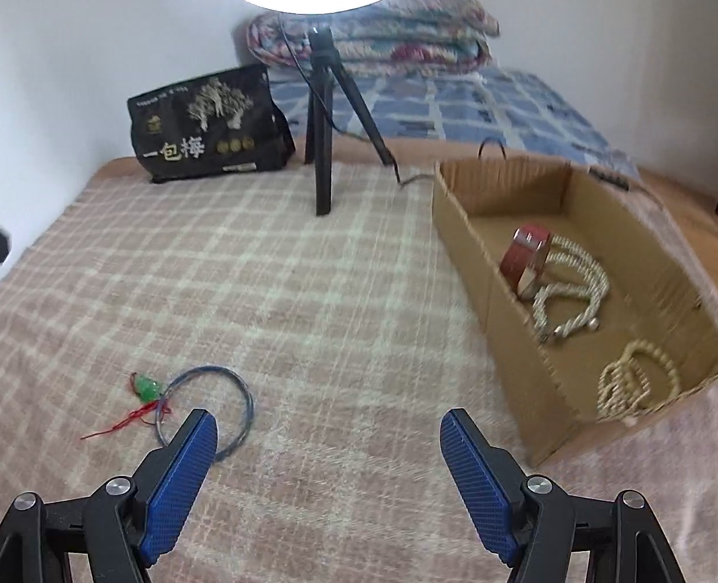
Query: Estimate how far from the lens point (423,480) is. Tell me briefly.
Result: Around 17.2 centimeters.
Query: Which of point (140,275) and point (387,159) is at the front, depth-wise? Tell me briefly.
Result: The nearer one is point (140,275).
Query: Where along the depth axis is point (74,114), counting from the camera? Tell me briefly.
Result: Estimated at 43.5 centimeters.
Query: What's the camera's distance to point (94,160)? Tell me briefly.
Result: About 51.2 centimeters.
